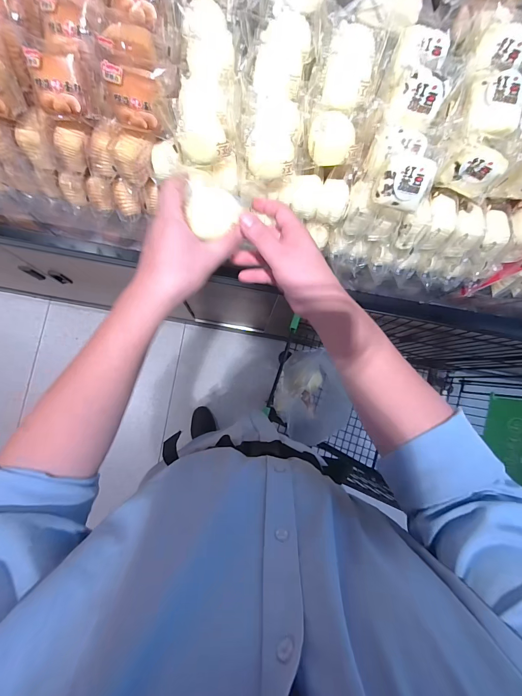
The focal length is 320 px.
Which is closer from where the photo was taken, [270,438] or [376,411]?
[376,411]

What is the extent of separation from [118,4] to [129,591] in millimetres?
635

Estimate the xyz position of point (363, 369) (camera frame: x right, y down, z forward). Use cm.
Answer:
(10.7, 2.3, 34.0)

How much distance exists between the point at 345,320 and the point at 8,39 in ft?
1.768

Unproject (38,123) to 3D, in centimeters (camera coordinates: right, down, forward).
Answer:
(-30.6, -30.9, 44.5)

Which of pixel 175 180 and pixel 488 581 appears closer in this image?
pixel 488 581

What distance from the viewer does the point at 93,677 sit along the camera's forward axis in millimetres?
168

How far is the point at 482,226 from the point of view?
1.547 feet

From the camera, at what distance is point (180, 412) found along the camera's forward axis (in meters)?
1.434

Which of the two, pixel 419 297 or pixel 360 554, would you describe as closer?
pixel 360 554

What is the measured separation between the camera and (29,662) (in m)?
0.177

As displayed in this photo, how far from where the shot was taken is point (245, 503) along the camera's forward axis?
307 mm

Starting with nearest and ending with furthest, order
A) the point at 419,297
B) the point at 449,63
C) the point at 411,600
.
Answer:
the point at 411,600 → the point at 449,63 → the point at 419,297

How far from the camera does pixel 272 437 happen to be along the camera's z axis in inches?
17.93

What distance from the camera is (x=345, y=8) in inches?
16.05

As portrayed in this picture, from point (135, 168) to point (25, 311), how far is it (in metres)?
1.532

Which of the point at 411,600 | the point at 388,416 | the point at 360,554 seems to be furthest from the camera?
the point at 388,416

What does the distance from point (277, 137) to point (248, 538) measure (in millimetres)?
453

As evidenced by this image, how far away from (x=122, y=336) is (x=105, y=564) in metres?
0.190

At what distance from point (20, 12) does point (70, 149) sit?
15.4 centimetres

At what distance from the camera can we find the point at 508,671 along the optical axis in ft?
0.593

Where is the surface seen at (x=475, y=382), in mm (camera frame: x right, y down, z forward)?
(651, 106, 981)

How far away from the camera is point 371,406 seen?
1.119 ft
